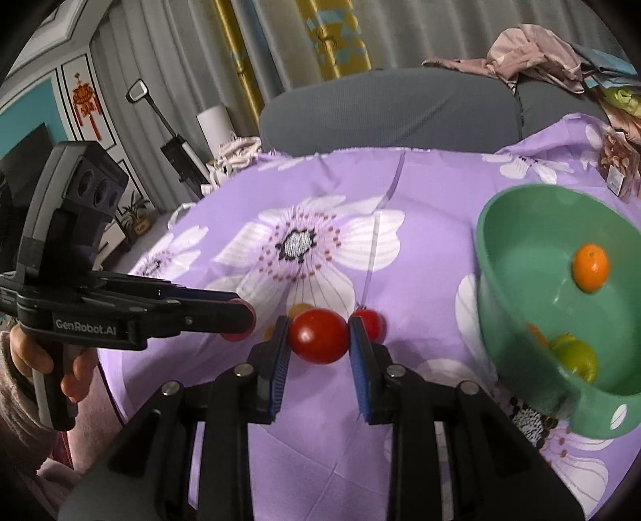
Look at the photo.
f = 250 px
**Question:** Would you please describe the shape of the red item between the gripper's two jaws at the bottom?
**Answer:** It is round, almost like a ball.

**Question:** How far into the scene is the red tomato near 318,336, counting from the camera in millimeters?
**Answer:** The depth is 103 mm.

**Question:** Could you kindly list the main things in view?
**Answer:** In view are small tomatoes, a green bowl, a purple floral cloth, black grippers, a person's hand, a grey sofa, some piled fabric and grey curtains.

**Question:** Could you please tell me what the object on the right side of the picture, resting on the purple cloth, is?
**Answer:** It is a green bowl with a few small fruits or tomatoes inside.

